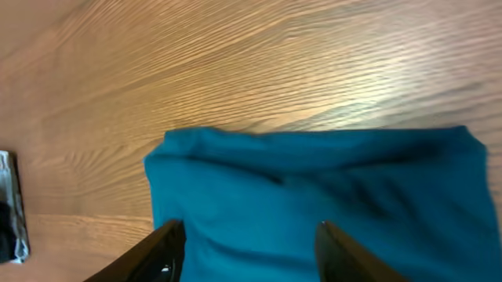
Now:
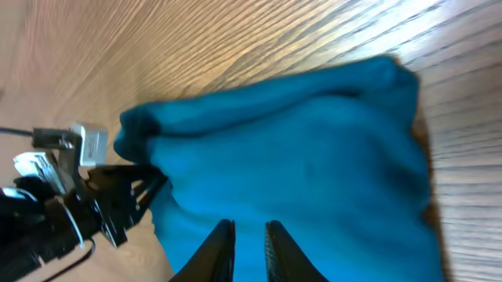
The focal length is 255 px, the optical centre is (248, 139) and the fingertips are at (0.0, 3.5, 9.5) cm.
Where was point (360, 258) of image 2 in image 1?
out of view
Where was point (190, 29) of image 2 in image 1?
[286, 73]
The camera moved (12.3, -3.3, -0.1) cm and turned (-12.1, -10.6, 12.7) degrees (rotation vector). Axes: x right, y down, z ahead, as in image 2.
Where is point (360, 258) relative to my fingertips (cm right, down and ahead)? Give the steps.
Match in image 1: out of view, so can't triangulate
Estimated depth ≈ 19.2 cm
Right of the camera ≈ 8.5 cm
Down from the camera ≈ 9.1 cm
Offset = (right, down, depth) - fingertips = (8.5, 9.1, 19.2) - (0.0, 3.5, 9.5) = (8.5, 5.6, 9.7) cm
Between the fingers? no
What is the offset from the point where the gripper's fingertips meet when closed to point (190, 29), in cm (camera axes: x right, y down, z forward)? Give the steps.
Match in image 1: (286, 73)
Lens distortion: small
With the camera's turn undone = (286, 73) rotated by (12.1, 10.6, -12.7) degrees = (317, -6)
Parallax in x = 317 - 190 = 127 px
Pixels from centre = 317 - 248 = 69 px
Depth = (focal length · move right - pixels from centre · move ahead) / parallax = (255 · 12.3 - 69 · (-0.1)) / 127 = (3136.5 - (-6.9)) / 127 = 3143.4 / 127 = 24.8 cm
Right of the camera = (x - centre x) · depth / focal length = (190 - 248) · 24.8 / 255 = -5.6 cm
Down from the camera = (y - centre y) · depth / focal length = (29 - 139) · 24.8 / 255 = -10.7 cm
Offset = (right, down, depth) - fingertips = (-5.6, -10.7, 24.8) - (0.0, 3.5, 9.5) = (-5.6, -14.2, 15.3) cm
Between the fingers? no
